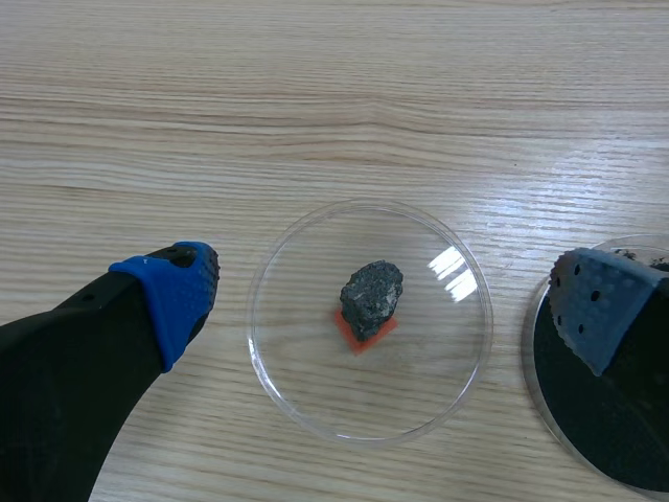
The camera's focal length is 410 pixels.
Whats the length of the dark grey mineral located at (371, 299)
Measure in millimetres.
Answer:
28 millimetres
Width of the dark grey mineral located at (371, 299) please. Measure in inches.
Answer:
0.8 inches
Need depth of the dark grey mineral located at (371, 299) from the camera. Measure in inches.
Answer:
5.7 inches
